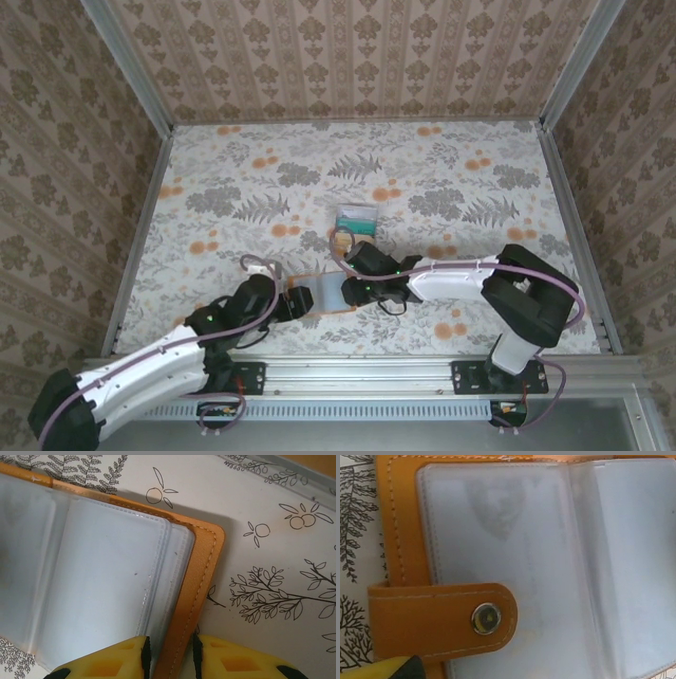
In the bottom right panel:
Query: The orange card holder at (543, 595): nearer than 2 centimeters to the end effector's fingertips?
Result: Nope
